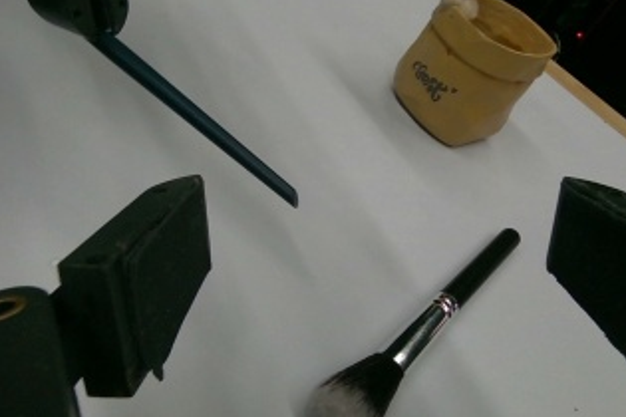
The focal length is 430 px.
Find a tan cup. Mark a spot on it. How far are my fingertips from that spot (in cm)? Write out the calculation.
Where the fingertips would meet: pixel (375, 207), depth ≈ 11.2 cm
Tan cup: pixel (471, 74), depth ≈ 25.8 cm
Ahead = object depth − fingertip depth = 25.8 − 11.2 = 14.6 cm
Right of the fingertips ≈ 7.0 cm
Down from the fingertips ≈ -7.1 cm
Total distance = √(ahead² + right² + down²) = √(14.6² + 7.0² + (-7.1)²) = 17.7 cm
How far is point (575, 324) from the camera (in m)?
0.22
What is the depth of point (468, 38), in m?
0.25
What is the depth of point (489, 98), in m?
0.27
